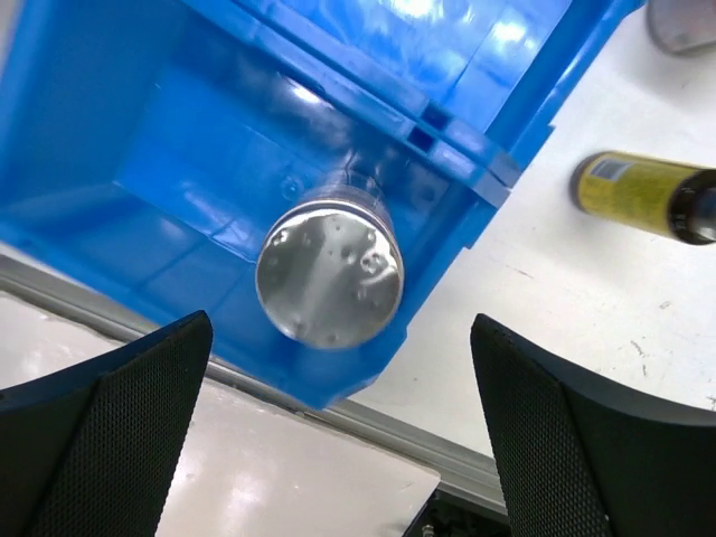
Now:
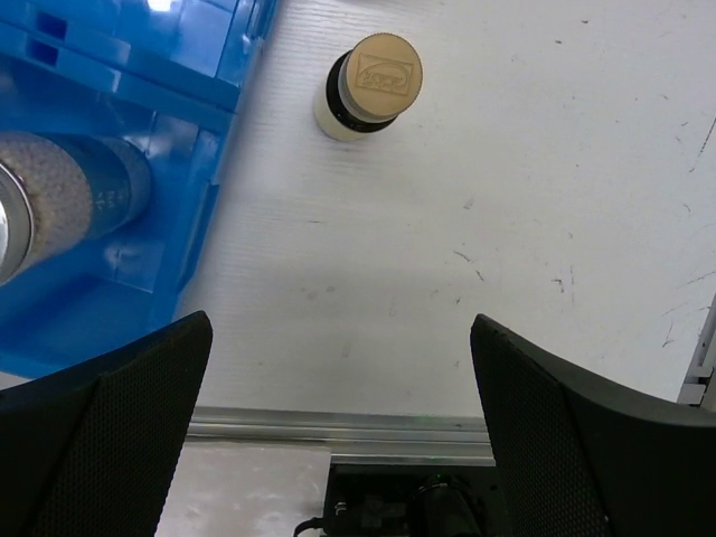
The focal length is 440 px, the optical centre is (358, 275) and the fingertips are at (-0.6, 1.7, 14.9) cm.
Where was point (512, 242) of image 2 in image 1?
[688, 351]
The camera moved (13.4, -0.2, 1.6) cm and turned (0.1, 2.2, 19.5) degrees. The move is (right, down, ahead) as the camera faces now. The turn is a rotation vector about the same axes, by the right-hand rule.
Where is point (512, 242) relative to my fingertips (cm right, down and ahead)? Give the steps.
In image 1: (688, 351)
Lens distortion: small
Without the rotation = (688, 351) rotated by (-0.1, -2.2, -19.5) degrees = (669, 241)
Disparity in x = 669 - 512 = 157 px
Pixels from centre = 669 - 358 = 311 px
Depth = (focal length * move right - pixels from centre * move ahead) / disparity = (440 * 13.4 - 311 * 1.6) / 157 = (5896 - 497.6) / 157 = 5398.4 / 157 = 34.4 cm
Right of the camera ≈ 12.2 cm
Down from the camera ≈ -2.6 cm
Offset = (right, down, depth) - fingertips = (12.2, -2.6, 34.4) - (-0.6, 1.7, 14.9) = (12.8, -4.3, 19.5) cm
Would the fingertips close on that exact spot? no
